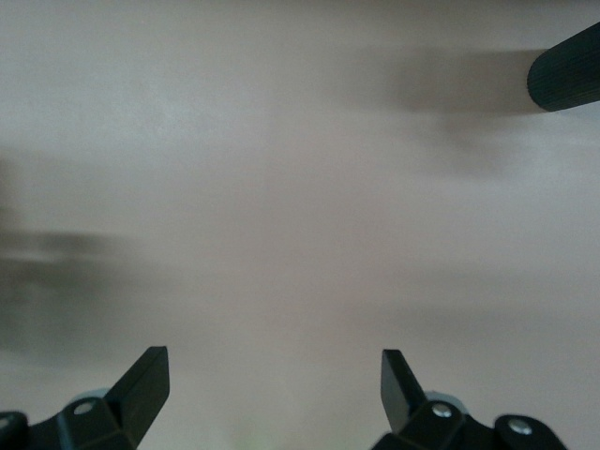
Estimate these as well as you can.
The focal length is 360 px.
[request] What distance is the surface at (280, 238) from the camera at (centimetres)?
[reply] Approx. 61.1 cm.
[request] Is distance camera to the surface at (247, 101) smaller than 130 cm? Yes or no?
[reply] Yes.
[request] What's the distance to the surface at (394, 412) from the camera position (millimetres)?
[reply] Approx. 126 mm.
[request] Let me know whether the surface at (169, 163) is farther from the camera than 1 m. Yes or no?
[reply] No.
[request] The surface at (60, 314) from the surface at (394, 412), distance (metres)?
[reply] Approx. 0.703 m.
